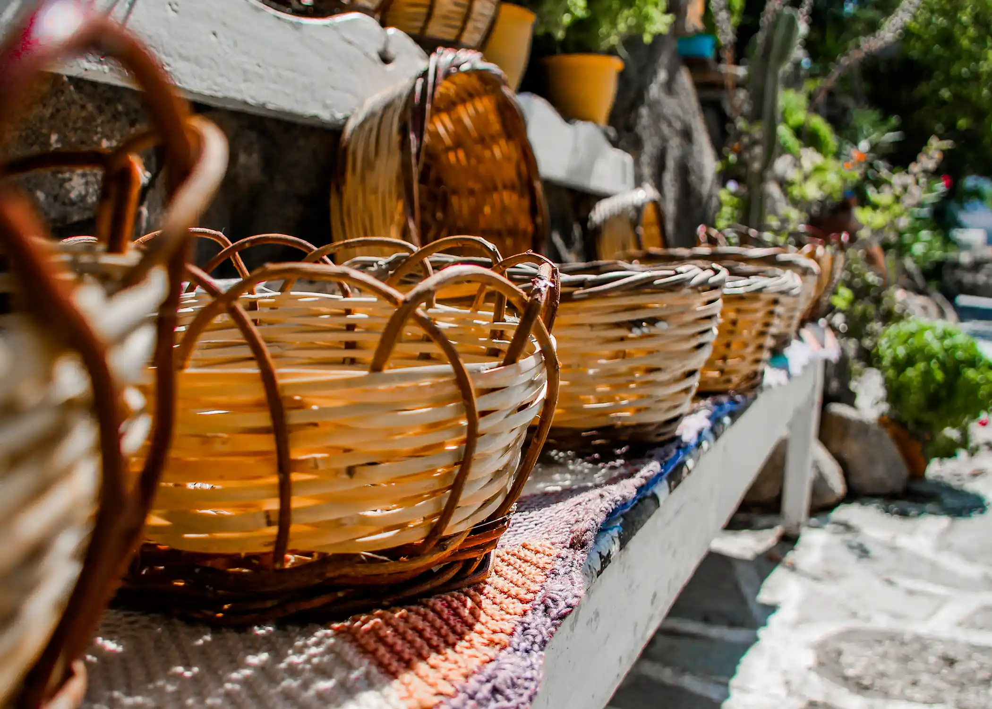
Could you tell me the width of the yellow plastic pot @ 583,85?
17 centimetres.
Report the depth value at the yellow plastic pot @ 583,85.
242 centimetres.
